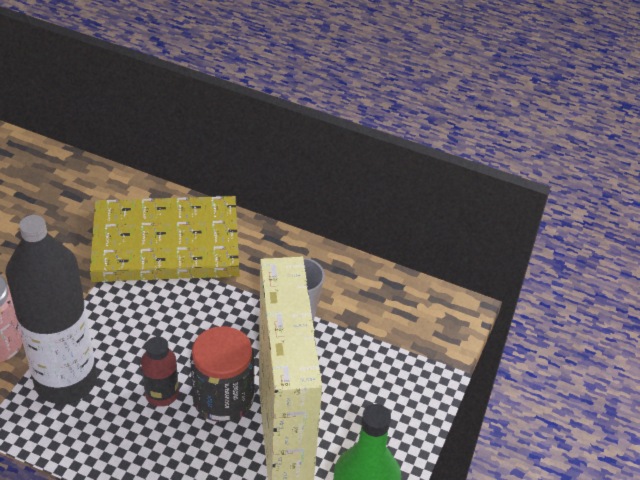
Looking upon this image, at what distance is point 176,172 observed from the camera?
6.342ft

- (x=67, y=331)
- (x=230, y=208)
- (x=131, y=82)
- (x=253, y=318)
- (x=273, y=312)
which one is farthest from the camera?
(x=131, y=82)

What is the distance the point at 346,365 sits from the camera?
1.504 meters

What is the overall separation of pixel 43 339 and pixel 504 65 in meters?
2.600

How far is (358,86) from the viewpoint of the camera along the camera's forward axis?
3492 millimetres

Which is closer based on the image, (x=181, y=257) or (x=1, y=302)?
(x=1, y=302)

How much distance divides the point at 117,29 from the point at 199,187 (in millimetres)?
1895

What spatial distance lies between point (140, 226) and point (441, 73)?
83.43 inches

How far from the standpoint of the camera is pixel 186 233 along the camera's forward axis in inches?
64.44

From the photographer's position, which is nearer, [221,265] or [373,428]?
[373,428]

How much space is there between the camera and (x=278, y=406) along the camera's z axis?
116.4cm

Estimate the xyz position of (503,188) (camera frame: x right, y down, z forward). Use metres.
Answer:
(0.287, -0.081, 1.623)

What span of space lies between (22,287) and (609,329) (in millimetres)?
1934

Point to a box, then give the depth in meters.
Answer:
[288, 371], 1.159 meters

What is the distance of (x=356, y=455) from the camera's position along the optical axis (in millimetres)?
1130

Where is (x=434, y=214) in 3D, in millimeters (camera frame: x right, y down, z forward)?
(190, -42, 1723)

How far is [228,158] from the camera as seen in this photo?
1847 mm

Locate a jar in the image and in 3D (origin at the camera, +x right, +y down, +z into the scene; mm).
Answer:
(222, 374), at (-127, 175, 1346)

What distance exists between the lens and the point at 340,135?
1695 mm
